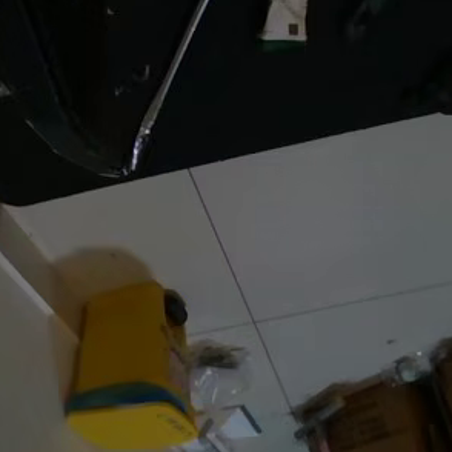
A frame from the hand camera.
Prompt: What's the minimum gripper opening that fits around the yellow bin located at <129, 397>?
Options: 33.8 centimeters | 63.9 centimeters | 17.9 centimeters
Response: 17.9 centimeters

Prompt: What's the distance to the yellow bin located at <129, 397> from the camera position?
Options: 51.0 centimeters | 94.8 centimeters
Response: 94.8 centimeters

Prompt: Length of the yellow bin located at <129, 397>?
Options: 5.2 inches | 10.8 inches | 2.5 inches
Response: 10.8 inches

